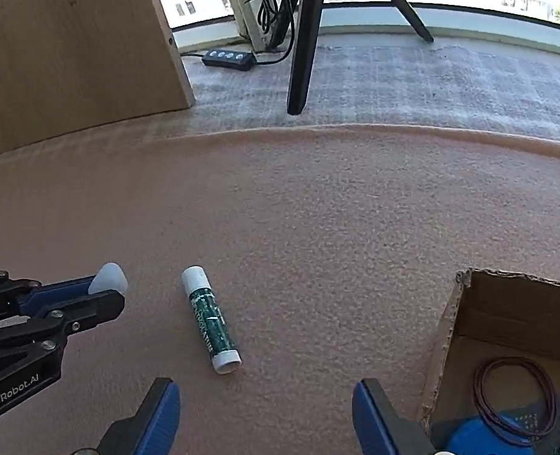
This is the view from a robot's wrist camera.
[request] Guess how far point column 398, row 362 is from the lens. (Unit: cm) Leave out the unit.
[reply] 18.3
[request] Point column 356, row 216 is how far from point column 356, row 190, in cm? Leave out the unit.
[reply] 2.2
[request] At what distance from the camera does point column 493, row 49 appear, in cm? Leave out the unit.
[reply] 34.2
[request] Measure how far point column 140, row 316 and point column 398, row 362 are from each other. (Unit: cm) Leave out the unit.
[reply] 16.4
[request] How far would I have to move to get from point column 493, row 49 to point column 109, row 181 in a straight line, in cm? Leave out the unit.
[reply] 42.4
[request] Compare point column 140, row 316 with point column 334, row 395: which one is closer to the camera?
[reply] point column 334, row 395
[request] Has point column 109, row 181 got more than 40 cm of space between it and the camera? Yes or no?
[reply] No
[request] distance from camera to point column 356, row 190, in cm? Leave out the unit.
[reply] 25.5
